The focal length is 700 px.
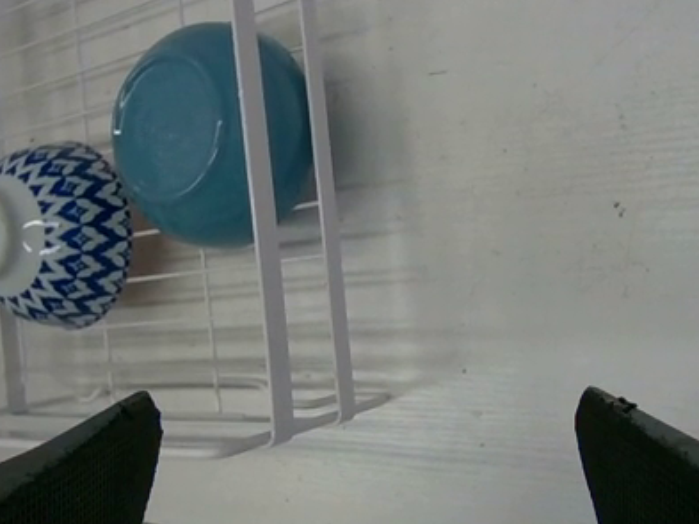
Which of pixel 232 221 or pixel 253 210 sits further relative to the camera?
pixel 232 221

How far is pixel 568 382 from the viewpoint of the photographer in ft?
1.059

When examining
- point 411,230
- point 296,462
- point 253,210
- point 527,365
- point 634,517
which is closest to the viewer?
point 634,517

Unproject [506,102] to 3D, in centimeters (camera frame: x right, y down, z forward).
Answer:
(7.6, -7.7, 34.0)

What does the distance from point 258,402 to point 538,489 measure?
172 mm

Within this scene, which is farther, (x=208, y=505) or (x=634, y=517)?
(x=208, y=505)

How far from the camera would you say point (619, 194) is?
31.2cm

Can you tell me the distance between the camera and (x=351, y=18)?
1.261 ft

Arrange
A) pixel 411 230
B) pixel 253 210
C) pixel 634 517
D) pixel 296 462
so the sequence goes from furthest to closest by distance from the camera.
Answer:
pixel 296 462 > pixel 411 230 > pixel 253 210 > pixel 634 517

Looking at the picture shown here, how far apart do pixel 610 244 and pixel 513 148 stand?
0.066 meters

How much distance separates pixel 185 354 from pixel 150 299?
0.151 feet

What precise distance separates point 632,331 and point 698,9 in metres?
0.141

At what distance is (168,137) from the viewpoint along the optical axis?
0.331m

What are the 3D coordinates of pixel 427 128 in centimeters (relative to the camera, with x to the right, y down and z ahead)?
(4.0, -6.8, 36.1)

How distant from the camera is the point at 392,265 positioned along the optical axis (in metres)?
0.371

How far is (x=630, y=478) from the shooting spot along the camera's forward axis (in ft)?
0.373

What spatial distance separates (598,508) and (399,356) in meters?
0.239

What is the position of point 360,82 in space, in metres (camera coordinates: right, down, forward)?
(0.006, -0.096, 0.381)

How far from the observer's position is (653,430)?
11.3 centimetres

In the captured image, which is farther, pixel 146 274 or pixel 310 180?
pixel 146 274

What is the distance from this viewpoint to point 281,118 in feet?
1.056

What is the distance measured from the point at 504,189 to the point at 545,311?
63mm

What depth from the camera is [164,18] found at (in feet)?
1.496
